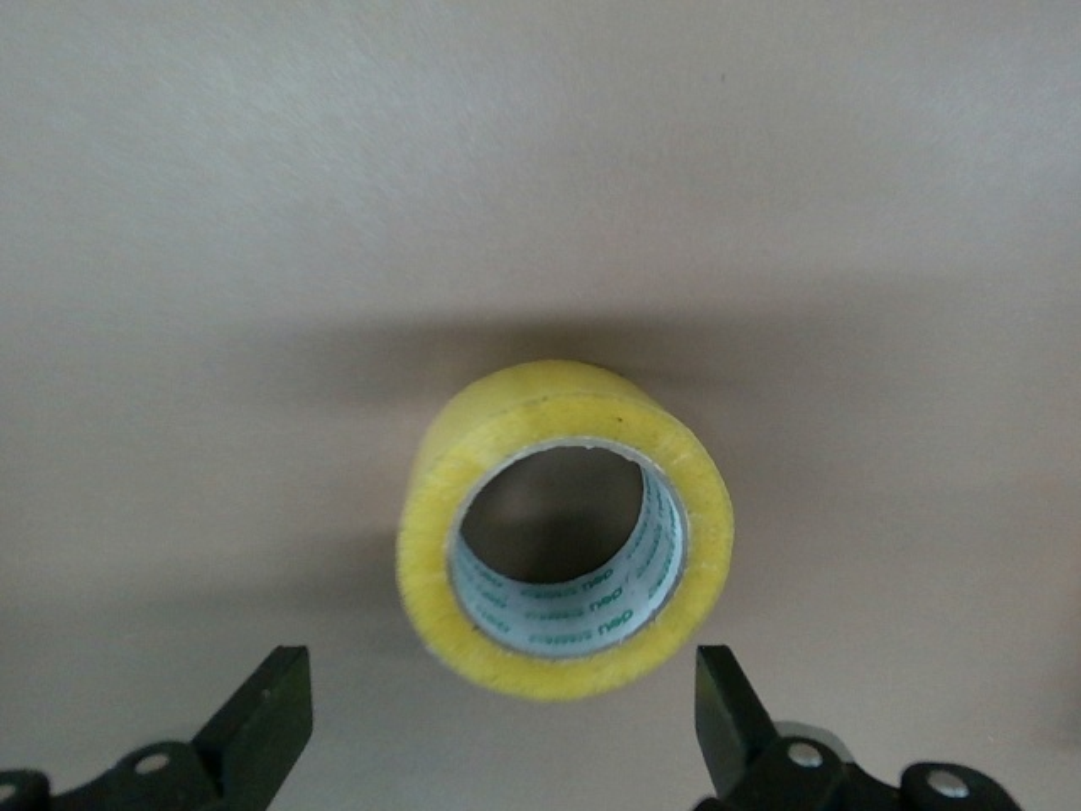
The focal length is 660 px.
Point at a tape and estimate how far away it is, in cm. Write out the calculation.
Pixel: (580, 637)
Endpoints: (408, 497), (727, 570)
Size in the image = √((727 - 408)² + (570 - 497)²) = 327 px
Real size ≈ 10.9 cm
Depth = focal length · real size / size in the image = 660 · 10.9 / 327 = 22.0 cm
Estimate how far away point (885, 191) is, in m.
0.239
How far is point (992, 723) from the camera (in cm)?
31.6
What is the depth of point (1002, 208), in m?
0.247
